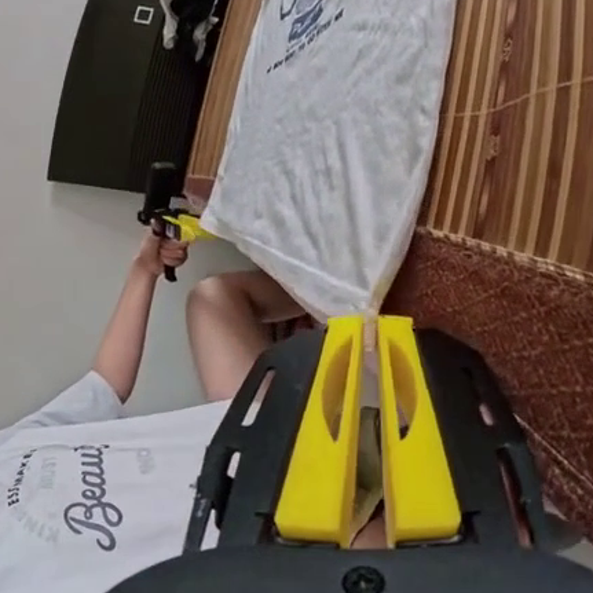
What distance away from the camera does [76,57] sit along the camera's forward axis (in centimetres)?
127.5

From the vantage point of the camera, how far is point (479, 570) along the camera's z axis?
0.135 ft

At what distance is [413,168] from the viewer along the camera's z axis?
21.0cm

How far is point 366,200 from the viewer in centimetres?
24.8

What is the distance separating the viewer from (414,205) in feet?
0.687

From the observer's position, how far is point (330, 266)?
28.9 centimetres

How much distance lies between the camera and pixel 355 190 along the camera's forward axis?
0.257m

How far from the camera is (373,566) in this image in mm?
45
